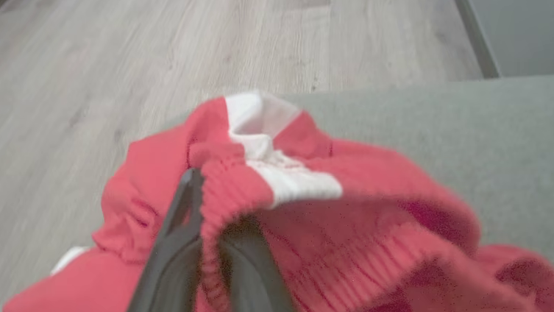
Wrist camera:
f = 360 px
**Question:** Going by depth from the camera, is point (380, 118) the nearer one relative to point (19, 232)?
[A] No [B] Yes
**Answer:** [B]

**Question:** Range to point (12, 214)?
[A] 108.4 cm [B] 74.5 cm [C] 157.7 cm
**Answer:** [B]

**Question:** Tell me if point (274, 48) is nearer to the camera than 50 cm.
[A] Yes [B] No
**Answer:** [B]

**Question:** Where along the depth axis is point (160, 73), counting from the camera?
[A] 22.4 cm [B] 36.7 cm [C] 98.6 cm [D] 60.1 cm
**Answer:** [C]

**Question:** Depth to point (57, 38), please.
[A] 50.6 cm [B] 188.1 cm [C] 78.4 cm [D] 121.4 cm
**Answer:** [D]

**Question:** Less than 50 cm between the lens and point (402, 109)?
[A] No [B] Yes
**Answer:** [B]

